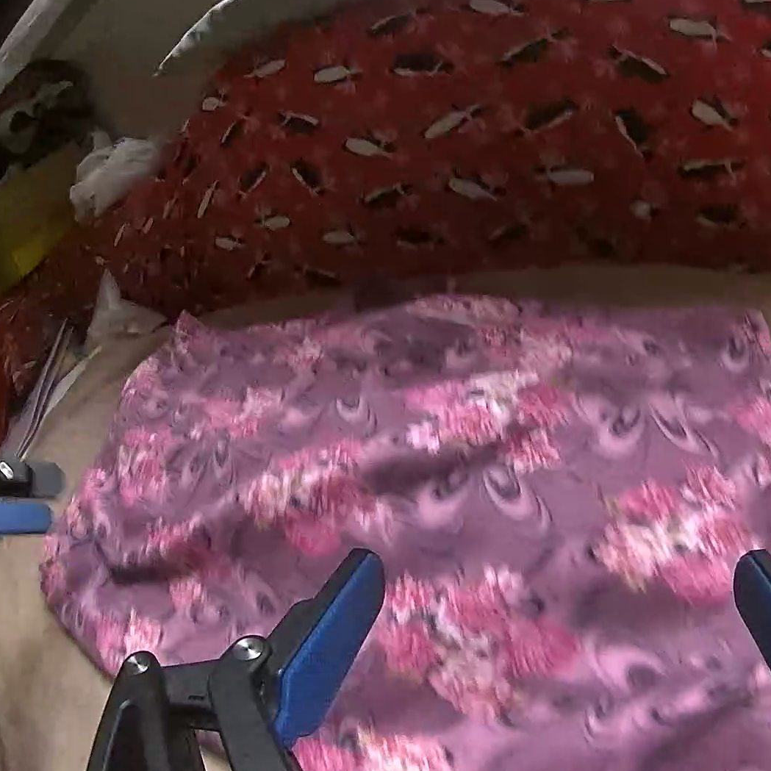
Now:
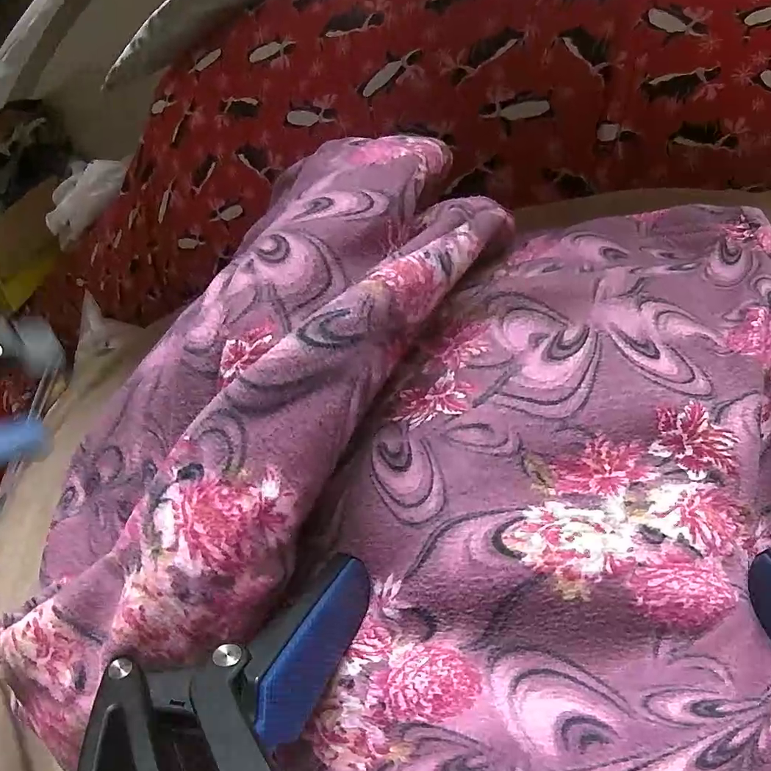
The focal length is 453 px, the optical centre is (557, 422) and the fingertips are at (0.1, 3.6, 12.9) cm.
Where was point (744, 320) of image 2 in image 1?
[747, 405]
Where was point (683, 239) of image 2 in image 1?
[703, 336]
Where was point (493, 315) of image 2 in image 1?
[571, 391]
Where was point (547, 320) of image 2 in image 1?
[610, 402]
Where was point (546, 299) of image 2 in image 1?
[608, 384]
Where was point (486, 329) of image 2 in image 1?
[567, 402]
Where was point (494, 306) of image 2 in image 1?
[571, 384]
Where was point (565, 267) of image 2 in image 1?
[617, 355]
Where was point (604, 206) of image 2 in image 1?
[634, 281]
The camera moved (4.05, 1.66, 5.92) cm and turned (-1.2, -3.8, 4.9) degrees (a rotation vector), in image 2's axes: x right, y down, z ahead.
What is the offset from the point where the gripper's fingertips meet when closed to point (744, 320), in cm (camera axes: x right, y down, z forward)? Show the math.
In image 1: (747, 405)
Lens distortion: too large to triangulate
Estimated depth ≈ 14.0 cm
Right of the camera ≈ 6.3 cm
Down from the camera ≈ -3.4 cm
From the fingertips = (right, down, depth) − fingertips = (6.3, -3.4, 14.0) − (0.1, 3.6, 12.9) = (6.2, -7.0, 1.1) cm
Would the fingertips close on that exact spot? no
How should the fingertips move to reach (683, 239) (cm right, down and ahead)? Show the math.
In image 1: (703, 336)
Lens distortion: too large to triangulate
Estimated depth ≈ 16.7 cm
Right of the camera ≈ 5.1 cm
Down from the camera ≈ -7.3 cm
From the fingertips = (right, down, depth) − fingertips = (5.1, -7.3, 16.7) − (0.1, 3.6, 12.9) = (5.0, -10.9, 3.8) cm
Would the fingertips close on that exact spot? no
